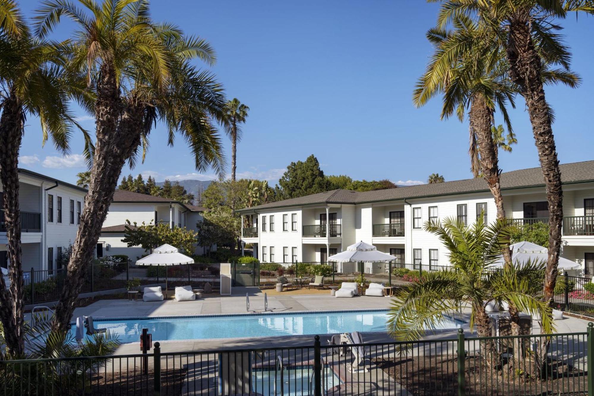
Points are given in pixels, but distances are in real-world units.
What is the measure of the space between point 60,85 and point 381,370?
10.6 m

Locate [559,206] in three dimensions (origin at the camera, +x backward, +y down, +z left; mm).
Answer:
(-11227, 191, -6021)

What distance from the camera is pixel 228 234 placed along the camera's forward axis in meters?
51.4

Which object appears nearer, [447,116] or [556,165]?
[556,165]

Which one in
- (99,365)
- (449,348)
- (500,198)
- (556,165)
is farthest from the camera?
(500,198)

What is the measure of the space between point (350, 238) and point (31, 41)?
1282 inches

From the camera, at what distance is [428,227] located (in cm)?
1166

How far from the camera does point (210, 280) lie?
104 feet

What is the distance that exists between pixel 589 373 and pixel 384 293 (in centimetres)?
1698

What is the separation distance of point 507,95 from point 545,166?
7610 millimetres

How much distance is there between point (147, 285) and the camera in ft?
93.7

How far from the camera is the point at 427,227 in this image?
38.8 ft

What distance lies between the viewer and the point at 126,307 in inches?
878

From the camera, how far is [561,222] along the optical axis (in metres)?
11.5

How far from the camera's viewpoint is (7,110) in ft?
33.3

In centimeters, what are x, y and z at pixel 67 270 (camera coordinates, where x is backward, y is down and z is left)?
(-1083, 161, 508)

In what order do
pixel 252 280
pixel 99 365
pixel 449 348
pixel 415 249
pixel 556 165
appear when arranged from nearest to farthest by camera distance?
pixel 99 365, pixel 556 165, pixel 449 348, pixel 252 280, pixel 415 249

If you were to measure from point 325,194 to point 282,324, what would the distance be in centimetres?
2502

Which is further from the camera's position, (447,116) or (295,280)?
(295,280)

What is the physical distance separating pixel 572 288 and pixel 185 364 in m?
17.1

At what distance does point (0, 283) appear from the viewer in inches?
372

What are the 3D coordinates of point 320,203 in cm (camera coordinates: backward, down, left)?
(-3947, 43, -188)

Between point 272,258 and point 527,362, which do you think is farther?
point 272,258
